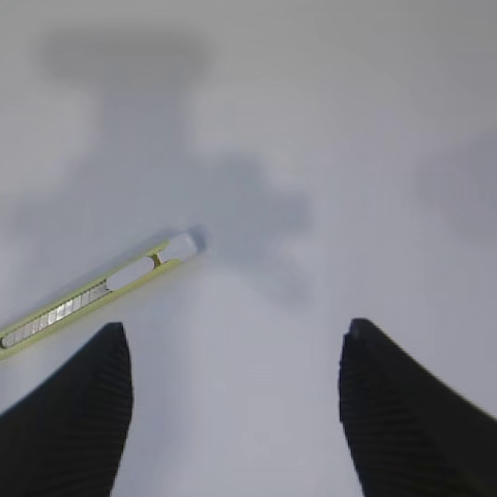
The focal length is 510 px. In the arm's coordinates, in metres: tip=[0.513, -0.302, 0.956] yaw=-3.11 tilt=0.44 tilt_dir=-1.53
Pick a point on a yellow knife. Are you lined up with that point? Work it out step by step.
Yellow knife: at (92, 295)
Going straight down, the gripper lands at: (228, 277)
Error right in the image ≈ -0.074 m
Error up in the image ≈ -0.009 m
Image right, in the arm's axes = (cos(yaw), sin(yaw)) = (cos(-3.11), sin(-3.11)) = (-1.000, -0.032)
Image up, in the arm's axes = (-sin(yaw), cos(yaw)) = (0.032, -1.000)
Move = error right * image right + error up * image up = -0.074 * (-1.000, -0.032) + (-0.009) * (0.032, -1.000) = (0.074, 0.011) m
Goal = tip + move = (0.513, -0.302) + (0.074, 0.011) = (0.587, -0.291) m
Length of the move = sqrt(0.074^2 + 0.011^2) = 0.075 m
Lined up (within 0.02 m)? 0.075 >= 0.02, so no
